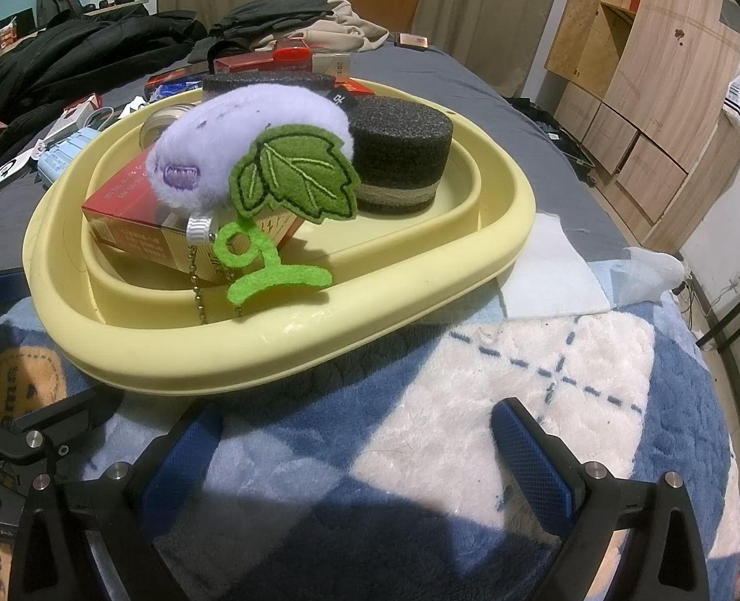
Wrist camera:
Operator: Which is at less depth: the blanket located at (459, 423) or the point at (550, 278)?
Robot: blanket located at (459, 423)
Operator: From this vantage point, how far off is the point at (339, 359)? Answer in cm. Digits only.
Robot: 11.7
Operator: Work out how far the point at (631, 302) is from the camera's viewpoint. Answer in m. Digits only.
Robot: 0.143
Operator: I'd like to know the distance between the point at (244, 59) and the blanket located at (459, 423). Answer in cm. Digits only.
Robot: 24.4
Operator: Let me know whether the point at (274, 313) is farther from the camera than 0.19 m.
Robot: No
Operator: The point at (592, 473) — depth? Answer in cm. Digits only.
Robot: 6.4
